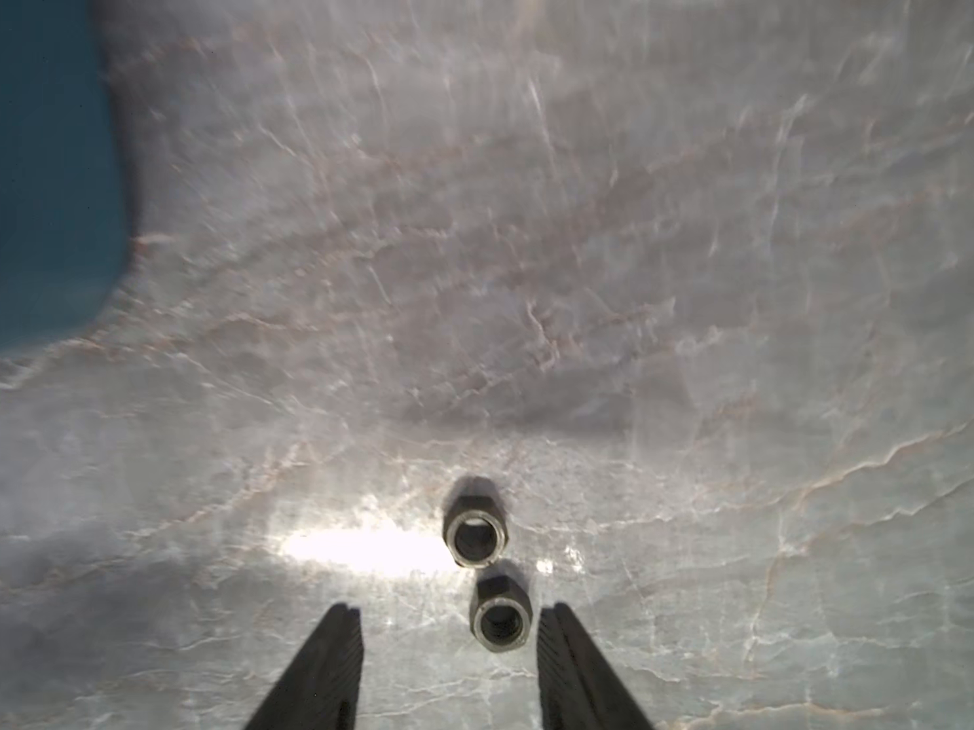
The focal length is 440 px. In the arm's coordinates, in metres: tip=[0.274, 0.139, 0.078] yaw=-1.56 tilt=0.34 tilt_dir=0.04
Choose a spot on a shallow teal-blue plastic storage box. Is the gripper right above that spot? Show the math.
Shallow teal-blue plastic storage box: pixel (24, 241)
Where the gripper would land: (447, 516)
Gap right in the picture ≈ -0.100 m
Gap up in the picture ≈ 0.079 m
Picture right, in the arm's axes = (cos(yaw), sin(yaw)) = (cos(-1.56), sin(-1.56)) = (0.011, -1.000)
Picture up, in the arm's axes = (-sin(yaw), cos(yaw)) = (1.000, 0.011)
Move = gap right × picture right + gap up × picture up = -0.100 × (0.011, -1.000) + 0.079 × (1.000, 0.011) = (0.078, 0.101) m
Target = tip + move = (0.274, 0.139) + (0.078, 0.101) = (0.352, 0.240) m
Length of the move = √(0.078² + 0.101²) = 0.128 m
Lined up (within 0.02 m)? 0.128 ≥ 0.02, so no
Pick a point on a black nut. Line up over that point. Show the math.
Black nut: pixel (500, 620)
Where the gripper would land: (447, 516)
Gap right in the picture ≈ 0.020 m
Gap up in the picture ≈ -0.039 m
Picture right, in the arm's axes = (cos(yaw), sin(yaw)) = (cos(-1.56), sin(-1.56)) = (0.011, -1.000)
Picture up, in the arm's axes = (-sin(yaw), cos(yaw)) = (1.000, 0.011)
Move = gap right × picture right + gap up × picture up = 0.020 × (0.011, -1.000) + (-0.039) × (1.000, 0.011) = (-0.039, -0.020) m
Target = tip + move = (0.274, 0.139) + (-0.039, -0.020) = (0.235, 0.119) m
Length of the move = √((-0.039)² + (-0.020)²) = 0.044 m
Lined up before the move (within 0.02 m)? 0.044 ≥ 0.02, so no
